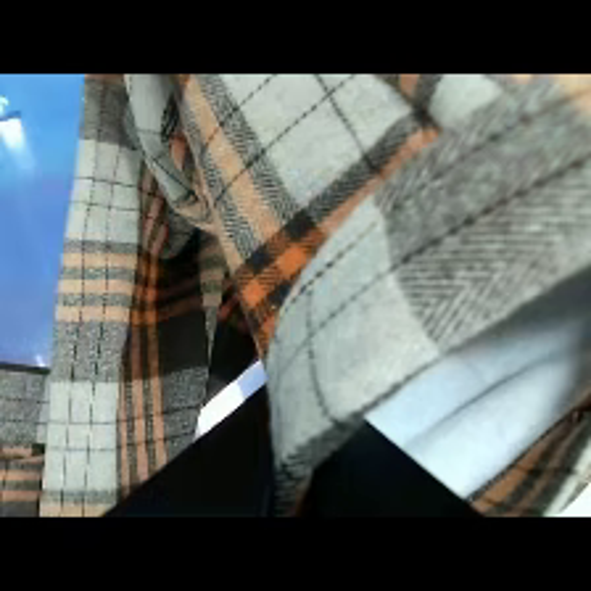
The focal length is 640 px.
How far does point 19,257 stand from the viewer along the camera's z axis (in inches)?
14.03

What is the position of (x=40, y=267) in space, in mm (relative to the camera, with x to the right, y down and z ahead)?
(-133, -21, 359)

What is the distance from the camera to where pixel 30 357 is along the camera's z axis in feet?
1.210

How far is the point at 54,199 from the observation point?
35.2 cm

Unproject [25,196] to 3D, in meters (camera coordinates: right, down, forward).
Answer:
(-0.138, -0.060, 0.350)

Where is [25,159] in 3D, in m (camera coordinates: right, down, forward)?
(-0.137, -0.080, 0.346)

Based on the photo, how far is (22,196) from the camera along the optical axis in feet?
1.148

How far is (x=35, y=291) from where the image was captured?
0.361 metres

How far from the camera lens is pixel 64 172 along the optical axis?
350 mm

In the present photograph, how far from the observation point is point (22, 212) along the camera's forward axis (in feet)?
1.154

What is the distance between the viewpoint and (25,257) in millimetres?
357

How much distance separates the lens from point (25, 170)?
1.139 ft
